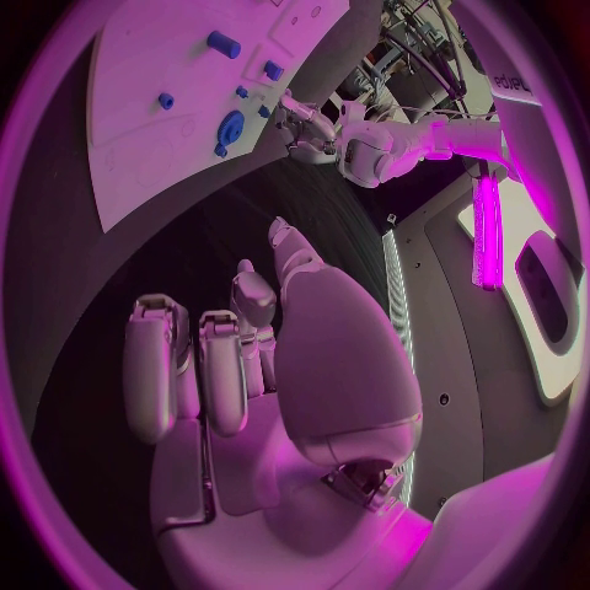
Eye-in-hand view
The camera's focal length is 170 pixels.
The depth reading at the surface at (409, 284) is one hundred seventy centimetres.
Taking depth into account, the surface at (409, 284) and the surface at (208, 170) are two hundred sixteen centimetres apart.
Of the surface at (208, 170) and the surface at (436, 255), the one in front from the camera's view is the surface at (208, 170).
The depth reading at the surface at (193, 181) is twenty-eight centimetres.
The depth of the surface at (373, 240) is two hundred twenty-eight centimetres.
